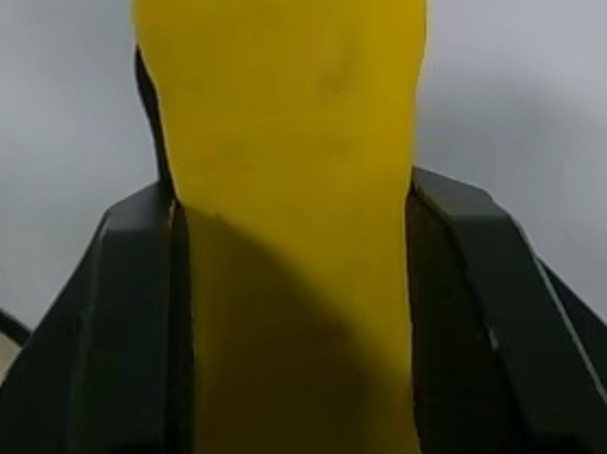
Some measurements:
How far do you reckon the surface at (479, 368) is from the surface at (333, 396)? In inches, please. Round it.
Answer:
1 in.
Of the two, the eraser at (283, 259) and the surface at (527, 370), which one is farther back?
(A) the eraser at (283, 259)
(B) the surface at (527, 370)
Answer:
A
Judging from the image, how far is the surface at (527, 370) from the surface at (390, 207)?
(A) 1 in
(B) 5 in
(C) 2 in
(D) 3 in
Answer:
A
is the camera less than 6 in away from the surface at (333, 396)
(A) No
(B) Yes
Answer:
B
Estimate the camera's range to the surface at (505, 296).
(A) 10 in
(B) 6 in
(C) 2 in
(D) 3 in
Answer:
D
